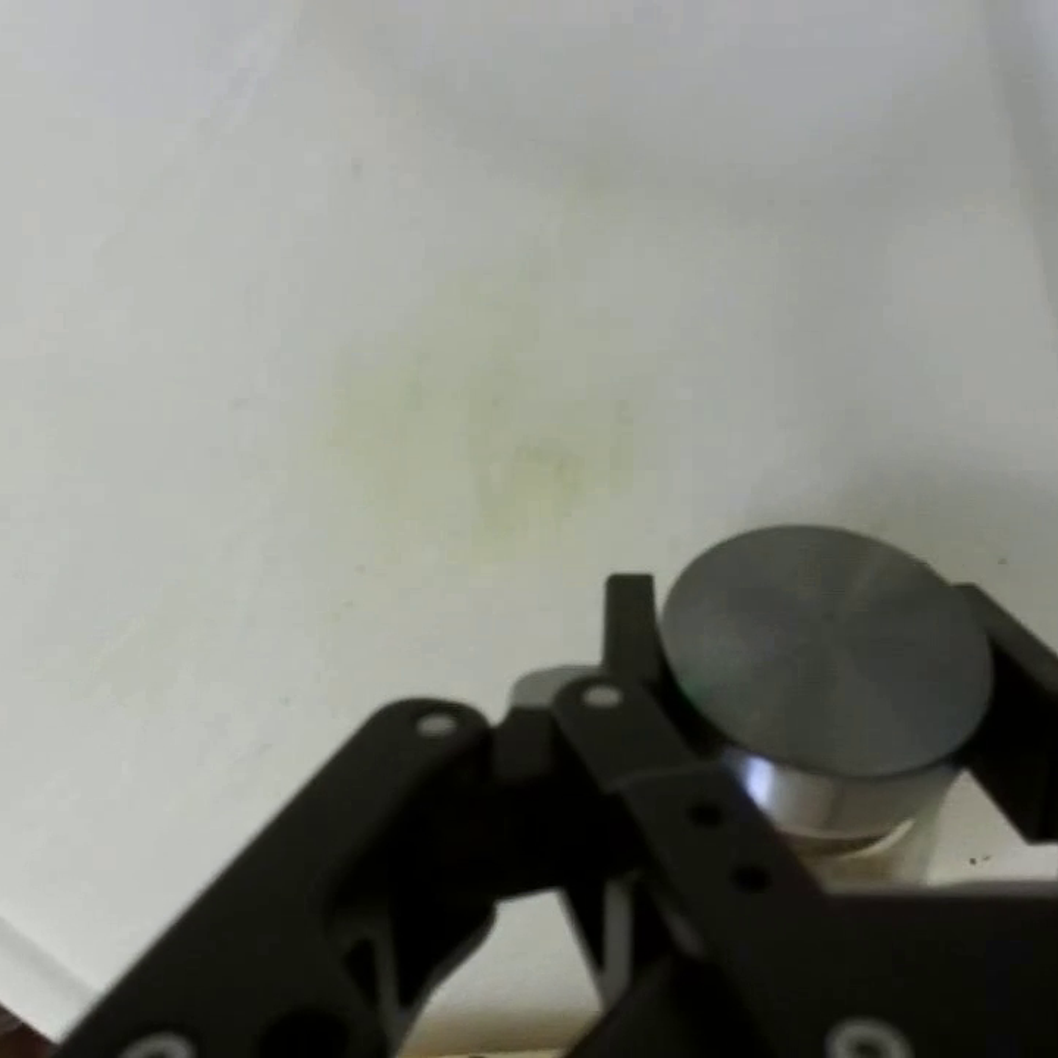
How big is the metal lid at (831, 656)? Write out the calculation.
Real span ≈ 4.4 cm
Edge pixels: (749, 532), (931, 807)
Span in pixels = √((931 - 749)² + (807 - 532)²) = 330 px
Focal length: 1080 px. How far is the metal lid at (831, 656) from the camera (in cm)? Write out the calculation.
Depth = focal length × real span / span in pixels = 1080 × 4.4 / 330 = 14.4 cm
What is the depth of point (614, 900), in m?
0.10
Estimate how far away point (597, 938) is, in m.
0.12
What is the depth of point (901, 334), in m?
0.19
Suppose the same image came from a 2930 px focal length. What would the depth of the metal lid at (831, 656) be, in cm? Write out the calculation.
Depth = focal length × real span / span in pixels = 2930 × 4.4 / 330 = 39.1 cm
